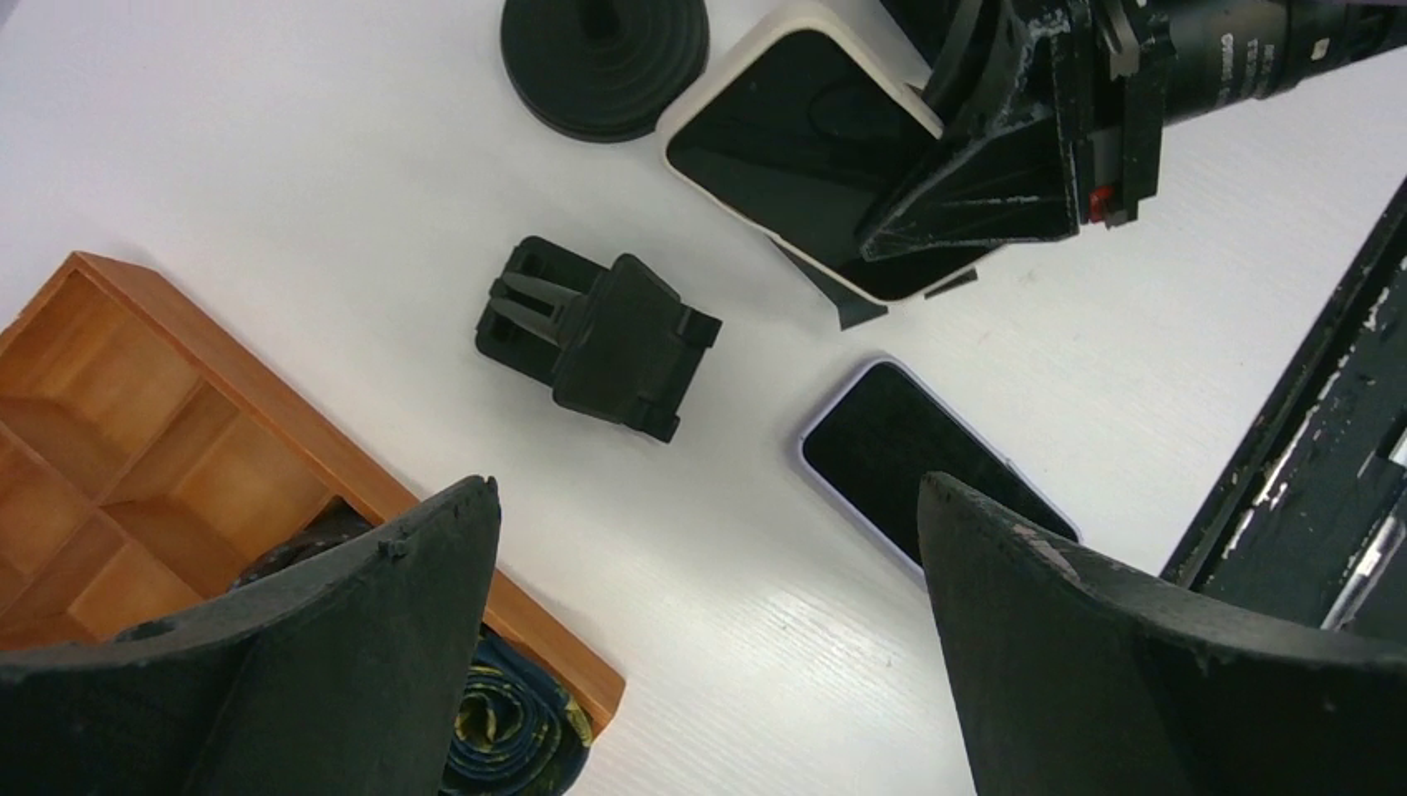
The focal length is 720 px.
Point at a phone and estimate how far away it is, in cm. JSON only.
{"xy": [798, 131], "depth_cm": 24.1}
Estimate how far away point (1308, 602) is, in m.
0.38
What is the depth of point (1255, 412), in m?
0.38
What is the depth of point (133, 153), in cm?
39.3
